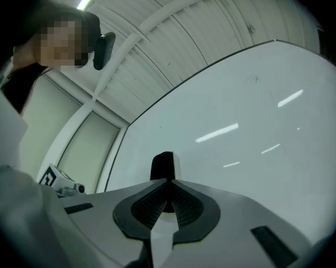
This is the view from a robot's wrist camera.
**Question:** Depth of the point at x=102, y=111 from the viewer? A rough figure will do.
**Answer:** 53 inches.

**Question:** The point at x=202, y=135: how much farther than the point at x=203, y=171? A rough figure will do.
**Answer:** 2 inches.

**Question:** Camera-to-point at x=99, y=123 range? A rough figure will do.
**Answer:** 53 inches.

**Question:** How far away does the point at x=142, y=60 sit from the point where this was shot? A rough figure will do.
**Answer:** 40 inches.

